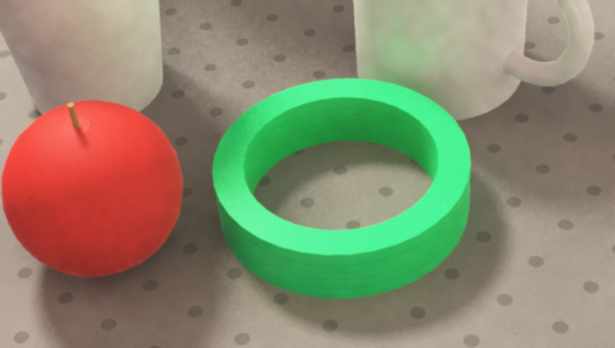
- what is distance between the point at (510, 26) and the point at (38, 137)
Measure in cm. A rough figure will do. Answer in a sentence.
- The point at (38, 137) lies at a distance from the point at (510, 26) of about 20 centimeters.
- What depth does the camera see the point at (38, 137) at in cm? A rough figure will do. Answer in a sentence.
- In camera coordinates, the point at (38, 137) has a depth of 43 centimeters.
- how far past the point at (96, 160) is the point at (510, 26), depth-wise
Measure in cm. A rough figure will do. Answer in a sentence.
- How much farther the point at (510, 26) is than the point at (96, 160) from the camera: 7 centimeters.
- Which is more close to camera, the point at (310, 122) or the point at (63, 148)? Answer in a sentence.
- Checking the point at (310, 122) against the point at (63, 148), the one with less depth is the point at (63, 148).
